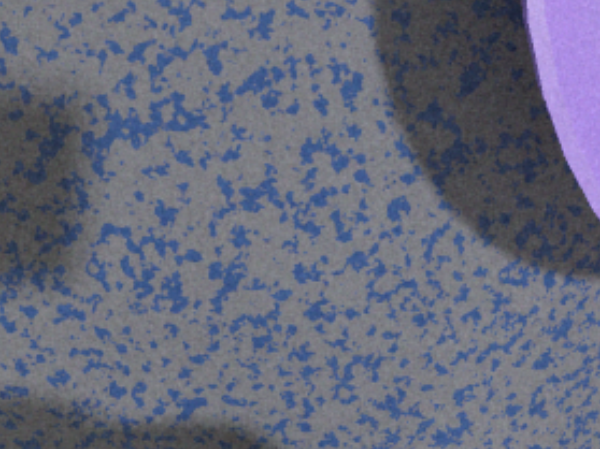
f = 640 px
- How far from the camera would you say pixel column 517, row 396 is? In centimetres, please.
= 15.3
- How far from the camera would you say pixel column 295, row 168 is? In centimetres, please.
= 12.4
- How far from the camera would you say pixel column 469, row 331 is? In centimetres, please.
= 14.4
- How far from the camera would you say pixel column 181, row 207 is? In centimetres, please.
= 12.3
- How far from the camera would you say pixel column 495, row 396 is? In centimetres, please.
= 15.2
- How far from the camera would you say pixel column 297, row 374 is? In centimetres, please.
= 14.1
